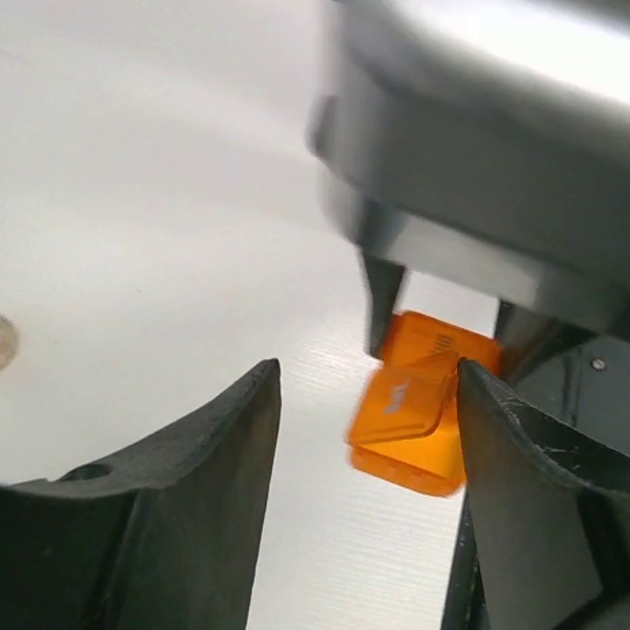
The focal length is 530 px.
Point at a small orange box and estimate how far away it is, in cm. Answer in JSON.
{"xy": [404, 438], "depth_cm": 17.2}
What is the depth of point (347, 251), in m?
0.506
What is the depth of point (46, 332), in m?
0.429
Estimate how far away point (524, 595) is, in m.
0.080
